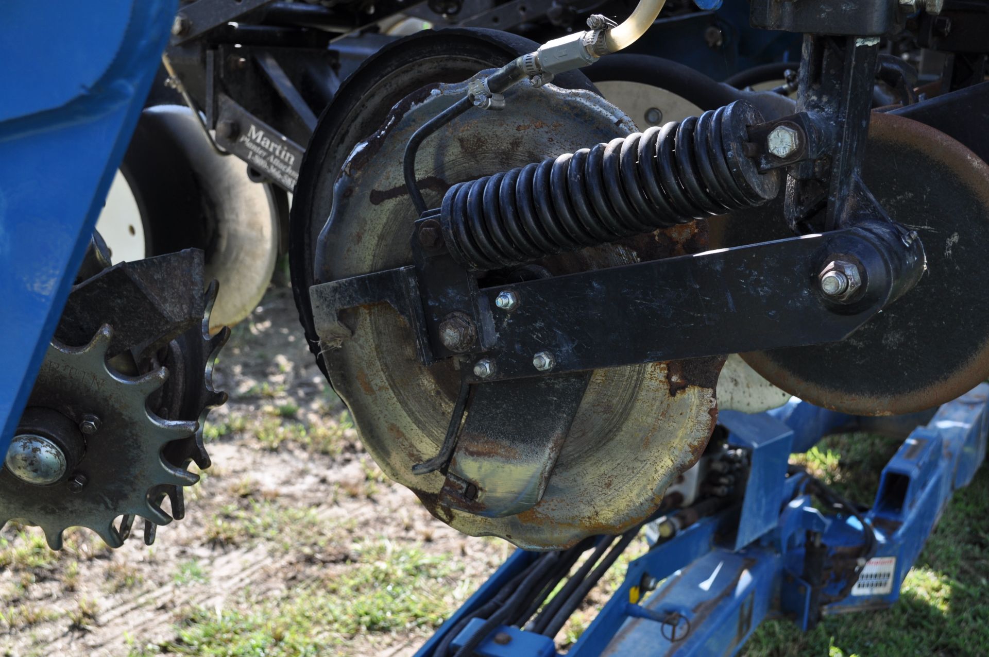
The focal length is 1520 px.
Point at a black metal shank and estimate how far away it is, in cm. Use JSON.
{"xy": [662, 301], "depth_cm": 117.9}
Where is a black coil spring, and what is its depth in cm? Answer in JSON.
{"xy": [606, 190], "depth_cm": 115.3}
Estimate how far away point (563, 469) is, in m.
1.304
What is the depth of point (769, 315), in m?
1.153
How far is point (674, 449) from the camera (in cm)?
124.5
